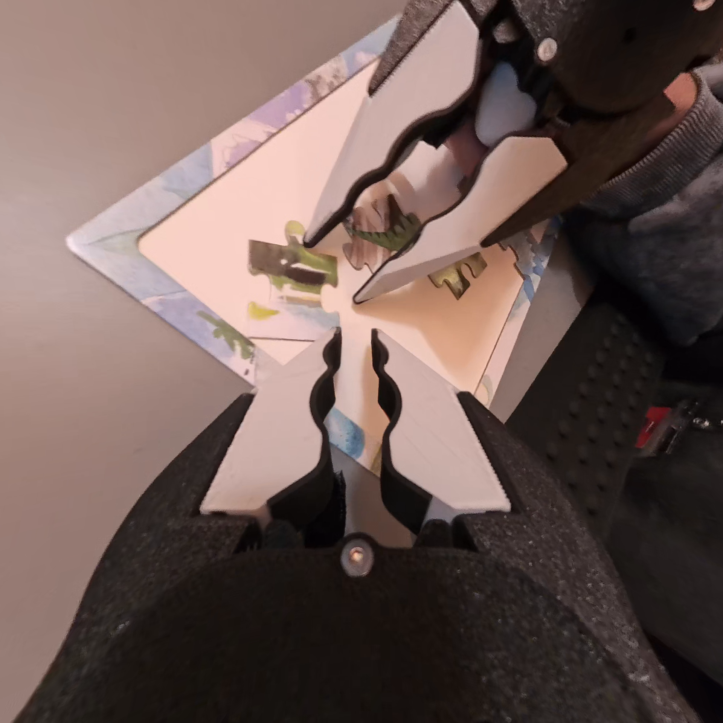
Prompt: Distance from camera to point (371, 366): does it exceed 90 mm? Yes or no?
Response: Yes

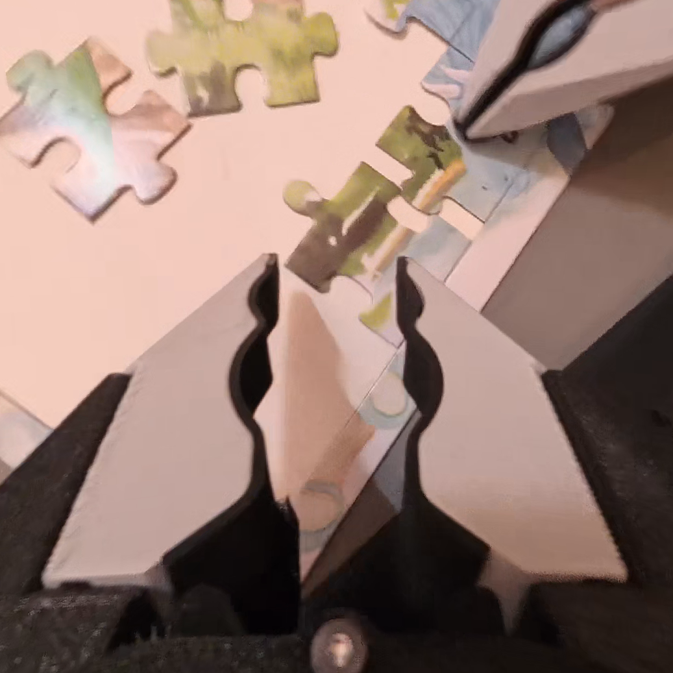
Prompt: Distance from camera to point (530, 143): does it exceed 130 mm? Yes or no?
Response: Yes

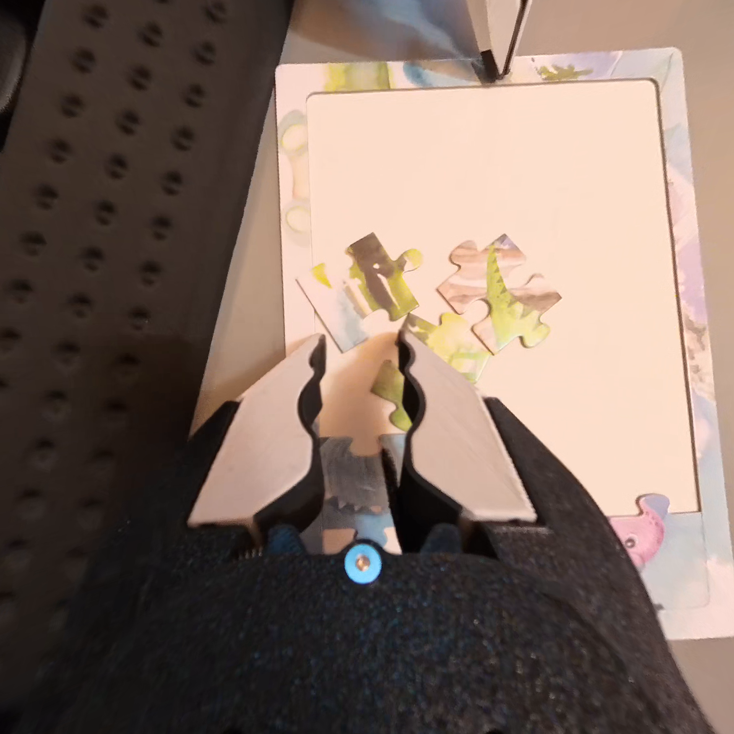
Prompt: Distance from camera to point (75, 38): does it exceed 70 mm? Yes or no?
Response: Yes

